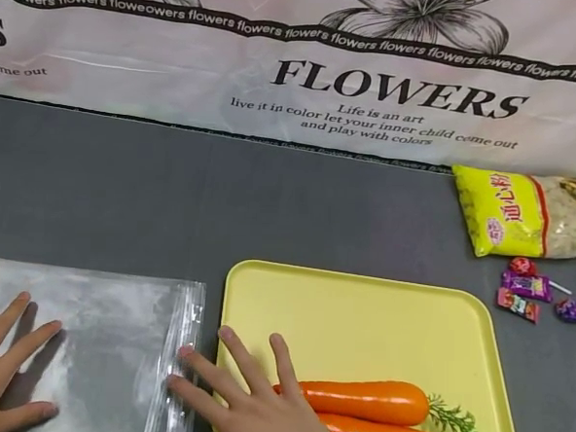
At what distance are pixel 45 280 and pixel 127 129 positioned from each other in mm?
264

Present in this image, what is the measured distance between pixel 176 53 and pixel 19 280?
348 millimetres

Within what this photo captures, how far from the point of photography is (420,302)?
576 mm

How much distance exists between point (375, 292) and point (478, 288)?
144 mm

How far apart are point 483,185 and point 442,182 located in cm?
4.9

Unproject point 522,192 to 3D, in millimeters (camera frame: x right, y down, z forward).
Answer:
(290, -34, 674)

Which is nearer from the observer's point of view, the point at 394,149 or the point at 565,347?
the point at 565,347

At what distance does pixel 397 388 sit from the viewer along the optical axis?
496 millimetres

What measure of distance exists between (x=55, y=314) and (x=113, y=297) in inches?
2.64

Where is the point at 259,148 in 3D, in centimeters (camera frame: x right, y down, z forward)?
(-4.3, -10.7, 68.0)

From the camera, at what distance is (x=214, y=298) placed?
0.526 m

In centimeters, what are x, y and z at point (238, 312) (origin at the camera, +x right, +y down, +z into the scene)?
(-5.5, 11.6, 51.4)

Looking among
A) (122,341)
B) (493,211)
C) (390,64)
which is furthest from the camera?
(493,211)

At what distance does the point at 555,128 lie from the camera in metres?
0.678

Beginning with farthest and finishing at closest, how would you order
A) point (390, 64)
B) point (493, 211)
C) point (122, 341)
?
point (493, 211) > point (390, 64) > point (122, 341)

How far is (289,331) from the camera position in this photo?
51.1 centimetres

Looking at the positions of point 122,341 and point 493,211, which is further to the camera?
point 493,211

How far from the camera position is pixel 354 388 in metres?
0.488

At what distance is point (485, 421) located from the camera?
1.758ft

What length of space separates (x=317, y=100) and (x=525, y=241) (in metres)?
0.318

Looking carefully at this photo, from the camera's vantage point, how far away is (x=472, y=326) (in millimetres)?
585

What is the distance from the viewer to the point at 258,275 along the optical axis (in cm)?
53.7
